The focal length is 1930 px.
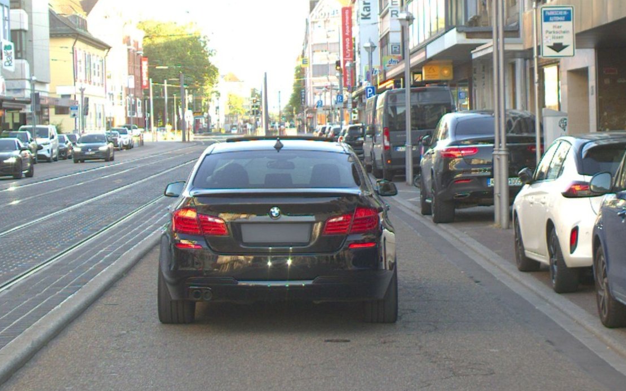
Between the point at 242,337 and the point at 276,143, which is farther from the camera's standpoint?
the point at 276,143

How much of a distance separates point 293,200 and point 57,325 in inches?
79.6

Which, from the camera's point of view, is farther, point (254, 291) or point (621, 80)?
point (621, 80)

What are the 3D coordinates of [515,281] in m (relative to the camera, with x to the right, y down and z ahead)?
(2.02, 0.86, 19.28)

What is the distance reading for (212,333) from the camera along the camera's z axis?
47.9 ft

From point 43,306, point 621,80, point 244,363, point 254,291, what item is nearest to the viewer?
point 244,363

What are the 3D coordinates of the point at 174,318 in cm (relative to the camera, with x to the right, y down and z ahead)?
(-106, 93, 1475)

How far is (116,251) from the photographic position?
75.0 ft

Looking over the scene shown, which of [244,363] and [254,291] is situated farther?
[254,291]

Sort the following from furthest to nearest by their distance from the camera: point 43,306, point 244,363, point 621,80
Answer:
point 621,80 → point 43,306 → point 244,363

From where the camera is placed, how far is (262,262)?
13.9m

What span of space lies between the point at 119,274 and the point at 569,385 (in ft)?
26.4

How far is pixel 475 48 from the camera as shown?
59.7 m

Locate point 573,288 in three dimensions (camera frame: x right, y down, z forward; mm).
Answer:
(2358, 835, 17553)

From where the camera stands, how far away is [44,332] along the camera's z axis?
13885mm

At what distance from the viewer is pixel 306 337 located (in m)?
14.4

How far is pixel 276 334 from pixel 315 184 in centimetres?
133

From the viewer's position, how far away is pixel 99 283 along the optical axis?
18.4m

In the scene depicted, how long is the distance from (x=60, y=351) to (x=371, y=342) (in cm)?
227

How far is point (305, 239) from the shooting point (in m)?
13.9

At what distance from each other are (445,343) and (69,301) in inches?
154

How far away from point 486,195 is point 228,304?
15.0 meters

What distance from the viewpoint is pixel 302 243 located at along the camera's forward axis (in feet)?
45.9
